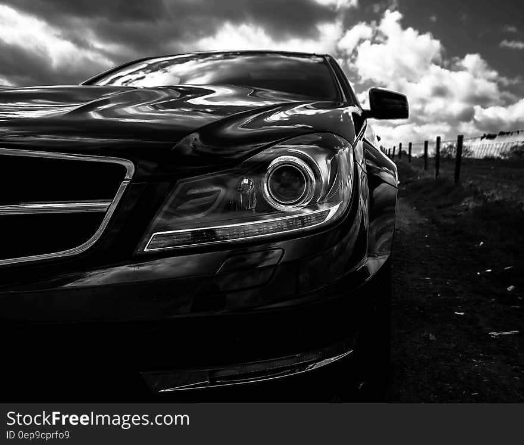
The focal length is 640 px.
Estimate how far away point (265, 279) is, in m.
1.57
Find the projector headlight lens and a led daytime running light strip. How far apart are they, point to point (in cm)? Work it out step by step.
Projector headlight lens: at (259, 195), depth ~ 164.6 cm
Led daytime running light strip: at (239, 229), depth ~ 161.2 cm
Gap across the image ~ 10.1 cm
Depth gap = 164.6 - 161.2 = 3.4 cm
Straight-line distance = sqrt(gap across the image**2 + depth gap**2) = sqrt(10.1**2 + 3.4**2) = 10.7 cm
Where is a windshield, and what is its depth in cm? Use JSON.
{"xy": [231, 72], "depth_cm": 283.6}
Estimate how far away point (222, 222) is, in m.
1.62
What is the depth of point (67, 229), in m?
1.64
